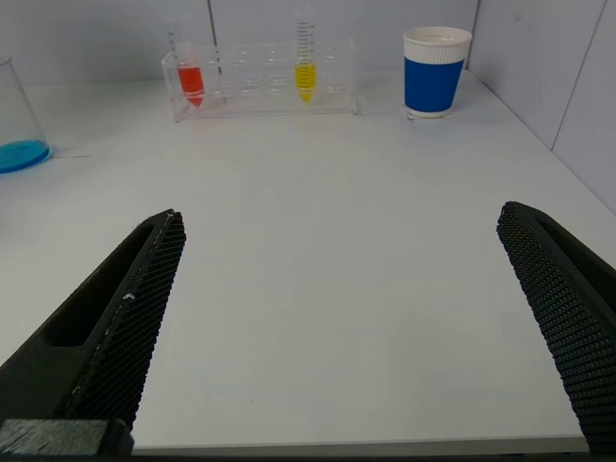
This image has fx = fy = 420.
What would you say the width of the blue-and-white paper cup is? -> Roughly 6.2 cm.
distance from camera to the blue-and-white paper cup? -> Roughly 45.4 cm.
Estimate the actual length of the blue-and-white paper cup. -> Roughly 10.7 cm.
